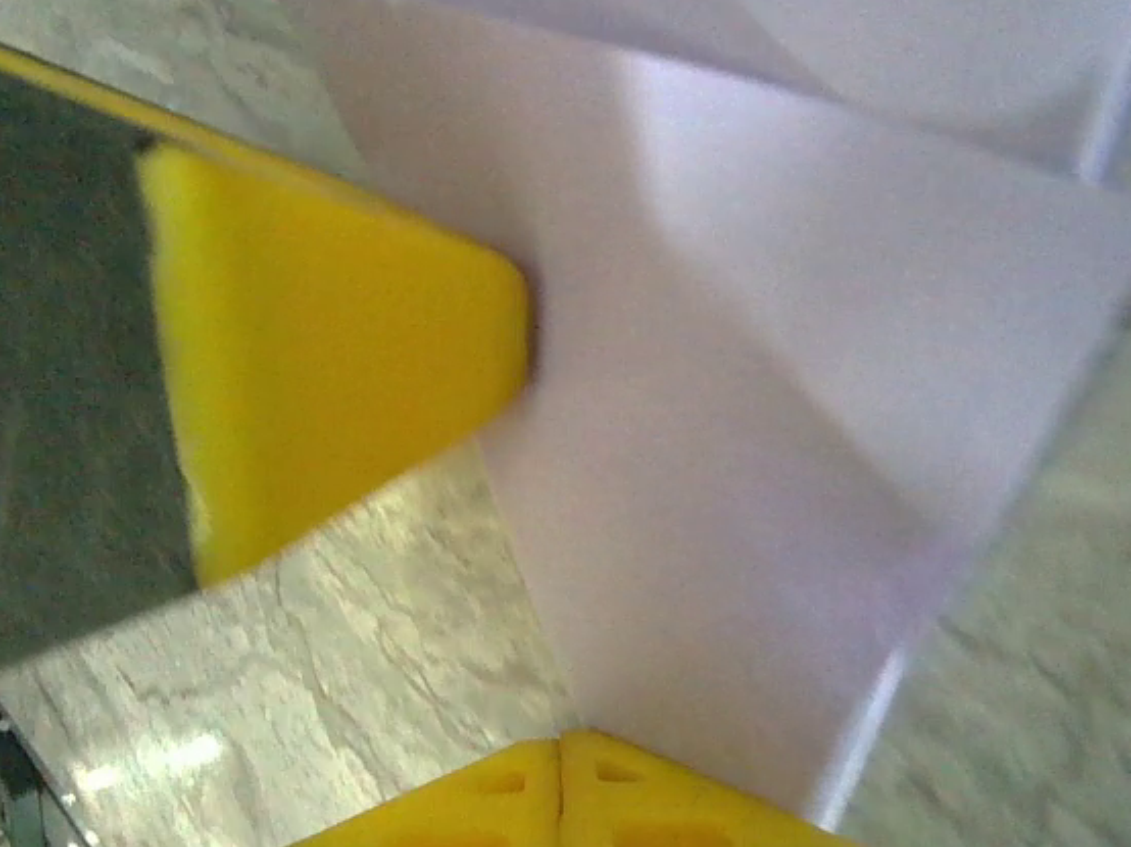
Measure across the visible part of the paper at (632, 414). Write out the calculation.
Actual size ≈ 6.2 cm
Endpoints: (559, 655), (734, 79)
Size in pixels = √((734 - 559)² + (655 - 79)²) = 602 px
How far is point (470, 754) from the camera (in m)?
0.11
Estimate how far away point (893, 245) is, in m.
0.06
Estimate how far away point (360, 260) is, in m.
0.07
